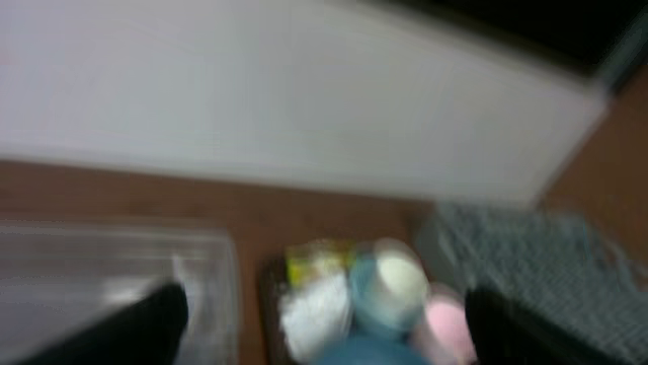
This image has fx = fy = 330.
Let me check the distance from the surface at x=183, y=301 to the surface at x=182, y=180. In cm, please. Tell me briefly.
Around 53.3 cm.

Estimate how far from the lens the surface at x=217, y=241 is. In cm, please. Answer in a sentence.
I'd estimate 38.7 cm.

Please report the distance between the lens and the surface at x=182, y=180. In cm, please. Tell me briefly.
58.0 cm, roughly.

